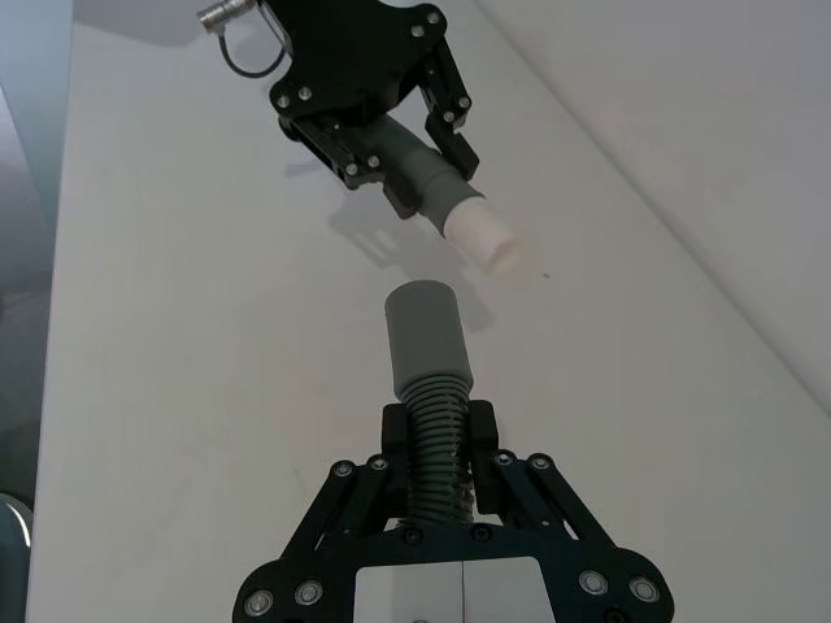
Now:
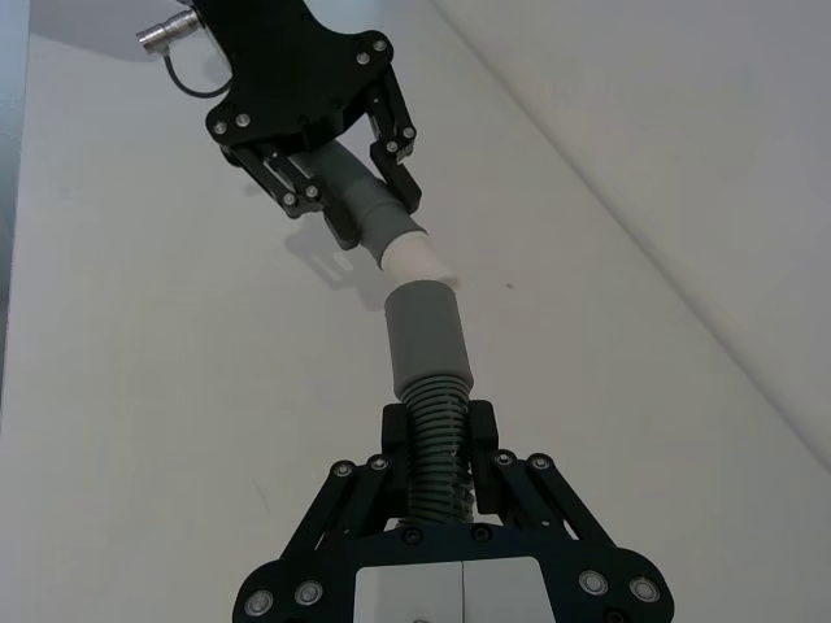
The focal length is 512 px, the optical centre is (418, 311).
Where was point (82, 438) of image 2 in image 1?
[125, 414]
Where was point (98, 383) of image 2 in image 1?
[140, 361]
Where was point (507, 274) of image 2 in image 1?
[544, 265]
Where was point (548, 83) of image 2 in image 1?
[586, 75]
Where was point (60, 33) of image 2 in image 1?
[105, 21]
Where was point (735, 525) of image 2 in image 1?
[782, 527]
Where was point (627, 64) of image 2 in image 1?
[670, 53]
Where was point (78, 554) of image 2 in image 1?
[121, 527]
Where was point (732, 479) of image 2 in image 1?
[778, 480]
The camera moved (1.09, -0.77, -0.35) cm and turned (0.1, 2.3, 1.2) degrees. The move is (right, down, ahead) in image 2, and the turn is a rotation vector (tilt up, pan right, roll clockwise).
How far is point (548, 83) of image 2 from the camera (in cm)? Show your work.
Same point in image 1: (586, 75)
Lens distortion: small
Without the rotation = (586, 75) rotated by (-0.1, -2.3, -1.2) degrees = (559, 76)
Disparity in x = 559 - 548 = 11 px
Pixels from centre = 559 - 418 = 141 px
Depth = (focal length × move right - pixels from centre × move ahead) / disparity = (512 × 1.09 - 141 × (-0.35)) / 11 = (558.08 - (-49.35)) / 11 = 607.43 / 11 = 55.2 cm
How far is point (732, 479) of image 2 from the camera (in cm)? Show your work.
Same point in image 1: (778, 480)
Lens distortion: small
Without the rotation = (778, 480) rotated by (-0.1, -2.3, -1.2) degrees = (752, 469)
Disparity in x = 752 - 732 = 20 px
Pixels from centre = 752 - 418 = 334 px
Depth = (focal length × move right - pixels from centre × move ahead) / disparity = (512 × 1.09 - 334 × (-0.35)) / 20 = (558.08 - (-116.9)) / 20 = 674.98 / 20 = 33.7 cm
